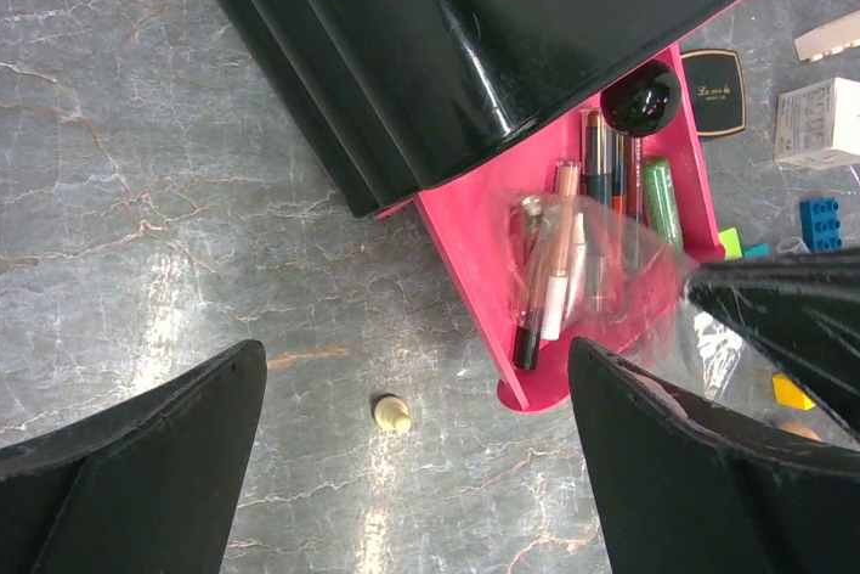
left/right distance from the fingertips to the green tube
Roughly is fine. Spell it out. right: fifteen centimetres
Along the gripper's axis, how far is the green tube ahead of the jaws? Roughly is fine. Spell it out. sixteen centimetres
